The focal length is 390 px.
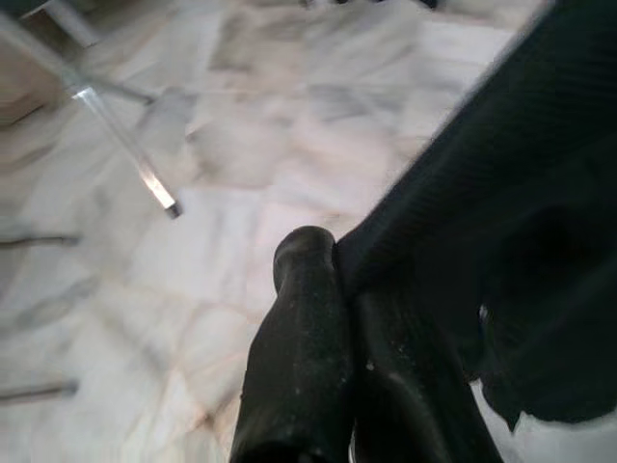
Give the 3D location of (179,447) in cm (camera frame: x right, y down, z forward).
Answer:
(-24.2, 40.5, 73.2)

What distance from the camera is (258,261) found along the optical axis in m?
0.83

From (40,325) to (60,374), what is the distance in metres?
0.15

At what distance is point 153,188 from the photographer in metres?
0.90

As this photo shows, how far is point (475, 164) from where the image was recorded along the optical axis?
79 millimetres

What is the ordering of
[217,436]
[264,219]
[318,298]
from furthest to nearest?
1. [264,219]
2. [217,436]
3. [318,298]

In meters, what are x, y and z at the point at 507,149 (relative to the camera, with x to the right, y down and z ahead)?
(0.039, -0.016, 0.076)

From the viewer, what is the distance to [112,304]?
89.4 centimetres

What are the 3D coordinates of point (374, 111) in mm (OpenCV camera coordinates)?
(152, -276, 888)

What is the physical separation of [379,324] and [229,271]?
31.60 inches

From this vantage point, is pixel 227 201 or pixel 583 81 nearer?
pixel 583 81

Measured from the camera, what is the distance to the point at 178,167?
3.313 feet

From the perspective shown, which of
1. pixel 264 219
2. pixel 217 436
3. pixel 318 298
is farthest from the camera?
pixel 264 219

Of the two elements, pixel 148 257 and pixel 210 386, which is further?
pixel 148 257

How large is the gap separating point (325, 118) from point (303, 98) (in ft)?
0.31

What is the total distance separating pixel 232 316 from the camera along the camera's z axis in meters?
0.80

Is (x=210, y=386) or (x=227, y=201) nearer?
(x=210, y=386)

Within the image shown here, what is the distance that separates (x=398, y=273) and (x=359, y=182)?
0.77 meters

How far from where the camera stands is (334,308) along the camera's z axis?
64mm

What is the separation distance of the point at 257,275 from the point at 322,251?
0.76 metres

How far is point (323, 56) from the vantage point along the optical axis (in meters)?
1.01

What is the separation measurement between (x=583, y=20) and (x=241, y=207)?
33.68 inches

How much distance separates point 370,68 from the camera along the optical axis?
3.093ft
